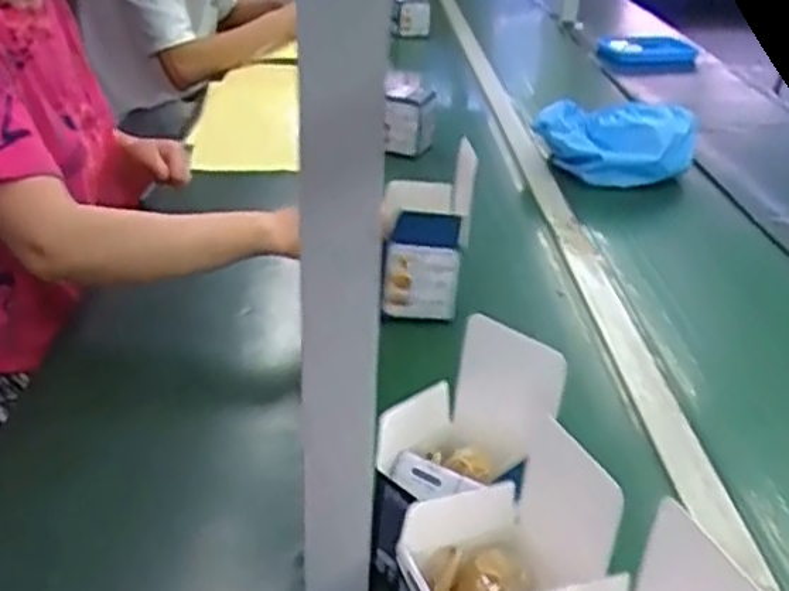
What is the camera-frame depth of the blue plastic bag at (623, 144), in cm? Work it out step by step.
Edge pixels: (531, 127), (695, 134)
Actual size across the view ≈ 25.7 cm
Size in the image = √((695 - 531)² + (134 - 127)²) = 164 px
Focal length ≈ 840 px
Distance = focal length × actual size / size in the image = 840 × 25.7 / 164 = 131.6 cm
